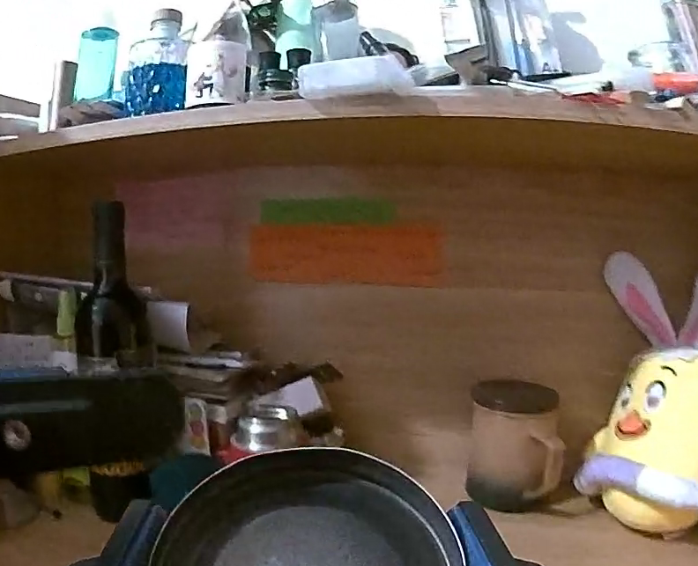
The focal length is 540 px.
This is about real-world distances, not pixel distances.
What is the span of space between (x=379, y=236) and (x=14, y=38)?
619mm

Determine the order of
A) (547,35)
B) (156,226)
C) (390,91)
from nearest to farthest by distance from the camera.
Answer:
1. (390,91)
2. (547,35)
3. (156,226)

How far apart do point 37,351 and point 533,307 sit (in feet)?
1.69

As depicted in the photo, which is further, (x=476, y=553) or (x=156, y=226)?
(x=156, y=226)

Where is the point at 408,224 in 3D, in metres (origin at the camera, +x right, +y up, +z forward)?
(0.063, 0.062, 0.574)

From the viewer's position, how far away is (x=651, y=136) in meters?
0.35

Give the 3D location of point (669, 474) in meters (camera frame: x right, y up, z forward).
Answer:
(0.277, -0.148, 0.383)

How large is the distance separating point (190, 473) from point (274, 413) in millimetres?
91

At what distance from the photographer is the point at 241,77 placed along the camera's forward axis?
41.6cm

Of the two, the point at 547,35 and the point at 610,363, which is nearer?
the point at 547,35

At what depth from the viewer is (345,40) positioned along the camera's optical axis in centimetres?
46.9

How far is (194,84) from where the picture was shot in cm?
40.8

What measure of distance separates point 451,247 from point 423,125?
20.7cm

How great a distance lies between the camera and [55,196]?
61.3cm

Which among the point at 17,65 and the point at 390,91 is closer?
the point at 390,91

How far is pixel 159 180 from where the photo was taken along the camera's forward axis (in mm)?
615

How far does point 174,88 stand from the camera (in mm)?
418

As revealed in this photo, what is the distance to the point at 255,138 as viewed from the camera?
1.415 feet

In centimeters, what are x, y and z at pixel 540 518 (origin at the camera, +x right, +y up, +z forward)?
(19.3, -22.2, 47.2)

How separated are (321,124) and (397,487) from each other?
320 mm

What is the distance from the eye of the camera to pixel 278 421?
1.255 feet

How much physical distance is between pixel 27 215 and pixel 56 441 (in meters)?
0.58

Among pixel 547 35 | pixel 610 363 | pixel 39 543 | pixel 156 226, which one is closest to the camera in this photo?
pixel 39 543
